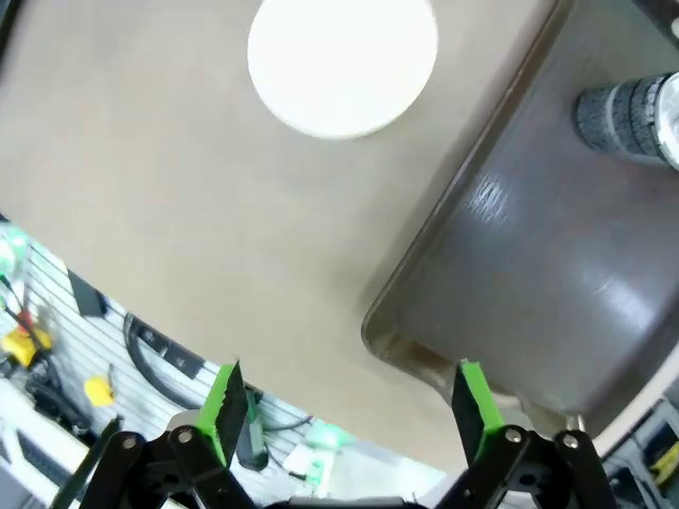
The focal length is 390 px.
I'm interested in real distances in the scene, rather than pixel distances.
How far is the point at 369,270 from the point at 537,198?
14.3 centimetres

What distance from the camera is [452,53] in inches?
9.41

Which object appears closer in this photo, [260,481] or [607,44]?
[607,44]

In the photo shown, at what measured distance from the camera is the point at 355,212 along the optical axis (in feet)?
0.952

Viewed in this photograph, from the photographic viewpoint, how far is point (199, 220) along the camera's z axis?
1.011 ft

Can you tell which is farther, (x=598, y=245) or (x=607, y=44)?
(x=598, y=245)

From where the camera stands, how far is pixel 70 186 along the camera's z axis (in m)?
0.313

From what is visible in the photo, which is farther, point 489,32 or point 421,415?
point 421,415

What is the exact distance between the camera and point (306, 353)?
34.1 centimetres

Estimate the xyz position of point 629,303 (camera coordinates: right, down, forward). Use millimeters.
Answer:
(260, 37, 283)

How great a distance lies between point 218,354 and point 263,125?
8.62 inches

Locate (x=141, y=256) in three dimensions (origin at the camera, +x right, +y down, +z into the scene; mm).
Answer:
(-191, -7, 328)

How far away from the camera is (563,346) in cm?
30.7

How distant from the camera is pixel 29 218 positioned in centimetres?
33.5

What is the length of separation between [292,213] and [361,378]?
0.162 m

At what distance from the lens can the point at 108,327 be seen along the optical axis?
21.77 inches

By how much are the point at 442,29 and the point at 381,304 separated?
8.23 inches

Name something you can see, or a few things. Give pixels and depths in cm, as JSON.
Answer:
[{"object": "black can", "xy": [629, 110], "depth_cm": 15.6}, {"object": "tray", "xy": [530, 286], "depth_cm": 29.0}, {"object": "bowl", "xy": [342, 57], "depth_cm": 20.6}]
